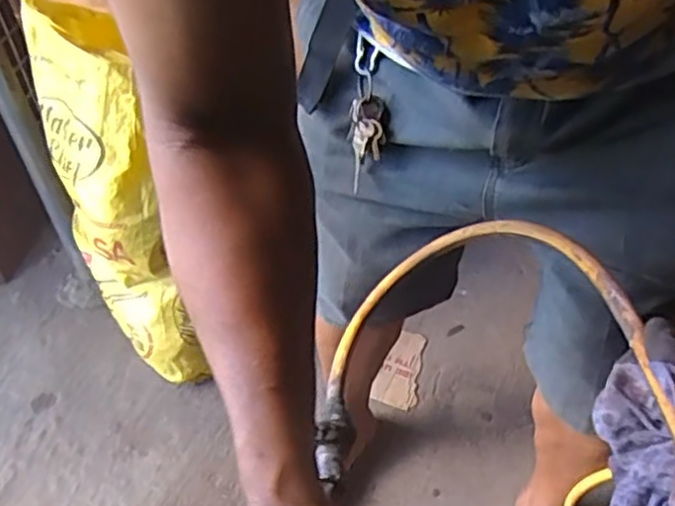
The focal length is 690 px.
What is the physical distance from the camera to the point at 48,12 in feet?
3.477

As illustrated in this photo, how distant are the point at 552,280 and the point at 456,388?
0.630 m

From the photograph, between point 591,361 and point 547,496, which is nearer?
point 591,361

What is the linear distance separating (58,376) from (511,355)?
34.50 inches

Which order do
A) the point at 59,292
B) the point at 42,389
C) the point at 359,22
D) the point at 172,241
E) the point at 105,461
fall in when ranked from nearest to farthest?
the point at 172,241
the point at 359,22
the point at 105,461
the point at 42,389
the point at 59,292

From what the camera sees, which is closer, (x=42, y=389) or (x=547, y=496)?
(x=547, y=496)

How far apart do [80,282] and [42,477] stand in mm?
433

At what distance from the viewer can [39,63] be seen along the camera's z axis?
42.61 inches

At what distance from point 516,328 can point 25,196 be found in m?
1.113

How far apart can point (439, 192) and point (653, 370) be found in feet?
1.017

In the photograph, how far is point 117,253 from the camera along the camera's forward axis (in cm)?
116.2

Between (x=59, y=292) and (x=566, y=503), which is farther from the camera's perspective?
(x=59, y=292)

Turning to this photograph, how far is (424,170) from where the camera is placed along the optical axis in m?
0.664

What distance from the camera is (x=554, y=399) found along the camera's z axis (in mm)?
760

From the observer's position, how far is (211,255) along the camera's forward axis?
411mm

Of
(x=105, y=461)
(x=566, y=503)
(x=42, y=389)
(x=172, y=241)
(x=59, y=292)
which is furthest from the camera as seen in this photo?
(x=59, y=292)

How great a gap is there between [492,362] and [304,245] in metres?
0.922

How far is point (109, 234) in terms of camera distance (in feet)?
3.704

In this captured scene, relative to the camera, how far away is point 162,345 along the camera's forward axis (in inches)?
48.37

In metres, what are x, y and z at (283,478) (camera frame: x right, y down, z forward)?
(-0.030, 0.125, 0.386)

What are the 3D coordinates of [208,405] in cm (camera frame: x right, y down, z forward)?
(-23.4, 27.7, 126.4)

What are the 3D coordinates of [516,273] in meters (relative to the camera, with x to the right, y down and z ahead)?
(0.377, 0.043, 1.445)

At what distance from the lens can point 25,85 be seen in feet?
4.168
